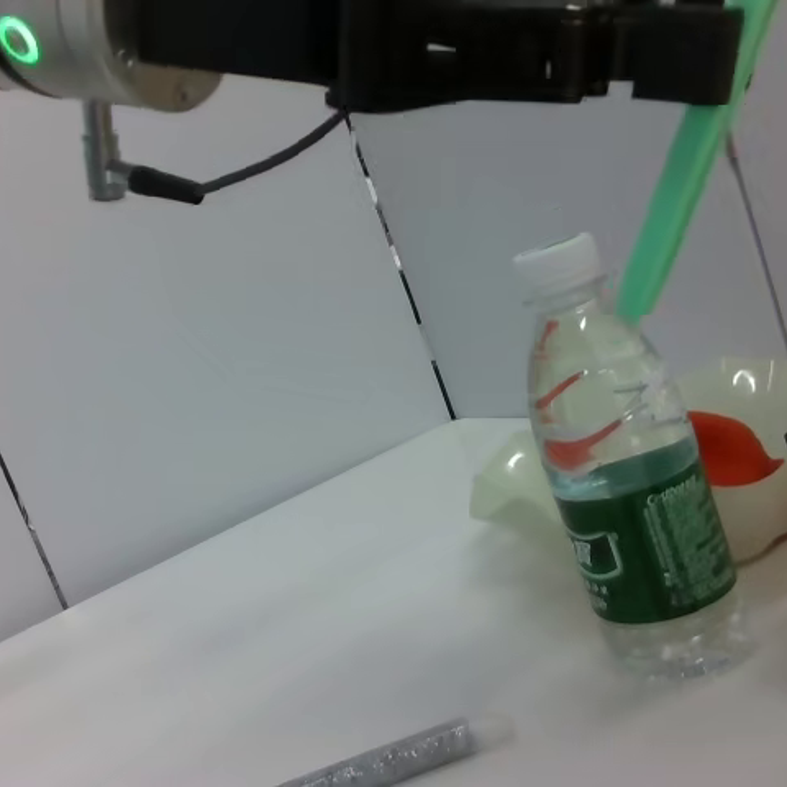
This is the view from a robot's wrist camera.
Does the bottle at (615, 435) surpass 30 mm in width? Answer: yes
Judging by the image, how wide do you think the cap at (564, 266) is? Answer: ~17 mm
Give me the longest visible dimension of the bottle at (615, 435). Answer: ~177 mm
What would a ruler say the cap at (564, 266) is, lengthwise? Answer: ~29 mm
